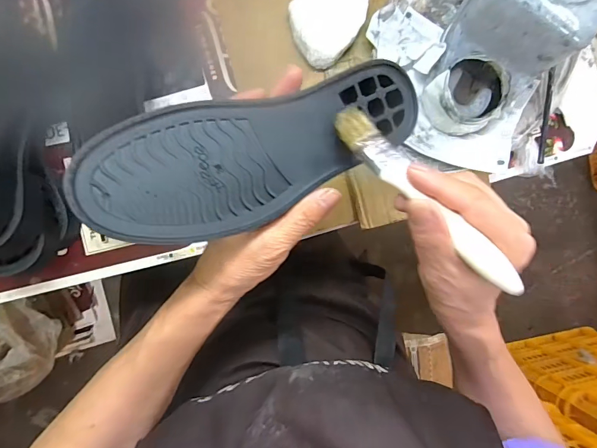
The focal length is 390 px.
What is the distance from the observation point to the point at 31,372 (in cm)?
95.5

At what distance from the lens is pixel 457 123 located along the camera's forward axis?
1.294 feet

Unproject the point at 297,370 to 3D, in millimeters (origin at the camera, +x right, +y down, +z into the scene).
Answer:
(1, 100, 266)

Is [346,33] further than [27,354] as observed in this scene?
No

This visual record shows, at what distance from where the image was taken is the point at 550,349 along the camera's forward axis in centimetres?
112.9

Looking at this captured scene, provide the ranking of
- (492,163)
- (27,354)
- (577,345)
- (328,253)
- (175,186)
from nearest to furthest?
1. (175,186)
2. (492,163)
3. (328,253)
4. (27,354)
5. (577,345)

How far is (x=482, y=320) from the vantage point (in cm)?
25.8

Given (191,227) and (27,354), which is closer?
(191,227)

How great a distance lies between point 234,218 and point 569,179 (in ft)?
4.231

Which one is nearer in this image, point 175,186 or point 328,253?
point 175,186

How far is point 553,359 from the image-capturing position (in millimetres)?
1056

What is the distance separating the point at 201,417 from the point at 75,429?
0.095 meters

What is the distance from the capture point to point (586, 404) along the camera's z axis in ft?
2.652

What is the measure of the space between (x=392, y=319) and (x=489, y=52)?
305 millimetres

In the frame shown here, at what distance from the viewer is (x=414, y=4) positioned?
1.394ft

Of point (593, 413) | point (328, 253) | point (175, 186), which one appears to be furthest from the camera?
point (593, 413)

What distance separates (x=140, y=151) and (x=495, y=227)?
8.27 inches

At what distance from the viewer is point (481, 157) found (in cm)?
40.2

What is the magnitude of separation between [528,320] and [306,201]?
49.24 inches

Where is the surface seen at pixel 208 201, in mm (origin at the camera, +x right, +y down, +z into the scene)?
(-55, -14, 244)

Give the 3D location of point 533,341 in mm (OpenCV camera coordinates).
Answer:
(753, 373, 1186)

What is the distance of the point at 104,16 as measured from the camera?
1.440 ft

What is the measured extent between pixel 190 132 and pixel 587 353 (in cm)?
127.2
